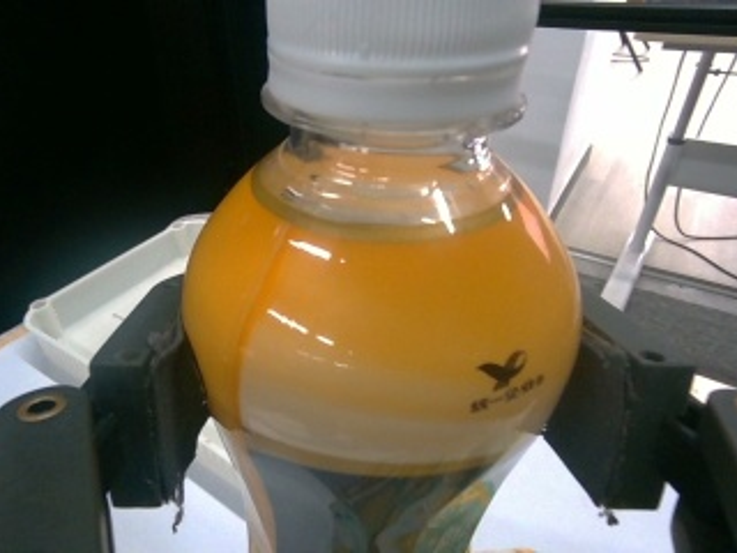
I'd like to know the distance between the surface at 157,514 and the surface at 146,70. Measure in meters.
It comes to 1.20 m.
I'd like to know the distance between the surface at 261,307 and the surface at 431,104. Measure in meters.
It comes to 0.03 m.
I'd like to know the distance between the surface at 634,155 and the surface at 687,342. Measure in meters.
It comes to 1.24 m.
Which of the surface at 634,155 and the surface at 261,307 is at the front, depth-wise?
The surface at 261,307, I think.
